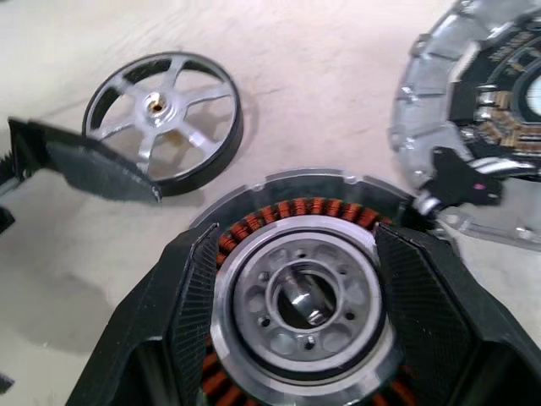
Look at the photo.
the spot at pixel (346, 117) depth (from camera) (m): 0.17
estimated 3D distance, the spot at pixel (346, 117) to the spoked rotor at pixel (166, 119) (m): 0.09
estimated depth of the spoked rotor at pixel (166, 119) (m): 0.16
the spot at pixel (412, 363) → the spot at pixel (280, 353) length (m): 0.04
